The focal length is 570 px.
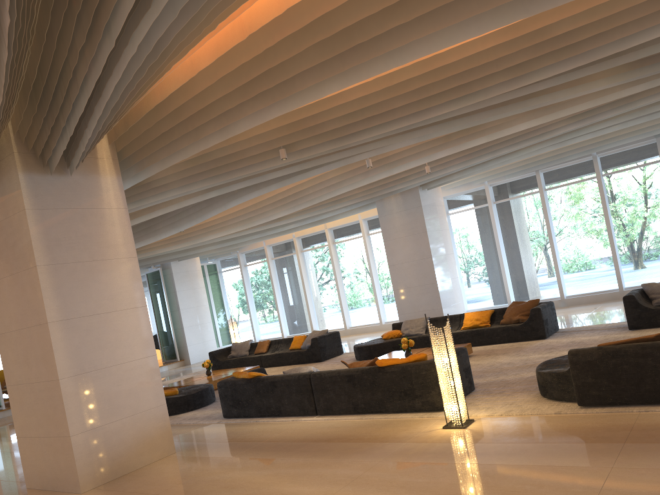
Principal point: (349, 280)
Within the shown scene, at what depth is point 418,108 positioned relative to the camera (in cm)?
708

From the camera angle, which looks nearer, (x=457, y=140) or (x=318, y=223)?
(x=457, y=140)

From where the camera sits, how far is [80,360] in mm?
6375

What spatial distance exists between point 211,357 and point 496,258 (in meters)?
8.07

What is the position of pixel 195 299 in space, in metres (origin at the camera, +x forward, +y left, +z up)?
(19.80, 5.34, -0.65)

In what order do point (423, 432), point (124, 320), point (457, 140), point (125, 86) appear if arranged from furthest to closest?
point (457, 140) > point (124, 320) > point (423, 432) > point (125, 86)

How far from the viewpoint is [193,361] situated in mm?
19291

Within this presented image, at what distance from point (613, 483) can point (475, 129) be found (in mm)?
6670

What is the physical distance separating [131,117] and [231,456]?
4.02m

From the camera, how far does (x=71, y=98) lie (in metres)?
4.76

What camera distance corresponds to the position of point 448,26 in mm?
4720

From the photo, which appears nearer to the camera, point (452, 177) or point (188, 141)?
point (188, 141)

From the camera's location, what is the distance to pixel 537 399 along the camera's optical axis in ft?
20.5

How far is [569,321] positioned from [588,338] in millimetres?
2491

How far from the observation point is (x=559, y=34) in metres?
6.04

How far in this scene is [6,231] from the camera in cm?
644

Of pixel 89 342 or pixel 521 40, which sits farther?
pixel 89 342

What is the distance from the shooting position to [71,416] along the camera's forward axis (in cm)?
619

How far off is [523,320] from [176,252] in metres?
11.5

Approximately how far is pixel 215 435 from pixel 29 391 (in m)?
2.34

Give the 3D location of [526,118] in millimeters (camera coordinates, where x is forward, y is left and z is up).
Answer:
(8912, -2751, 2529)

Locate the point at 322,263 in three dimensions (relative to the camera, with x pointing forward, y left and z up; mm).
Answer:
(18924, 901, 548)

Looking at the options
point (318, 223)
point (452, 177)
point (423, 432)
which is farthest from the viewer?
point (318, 223)
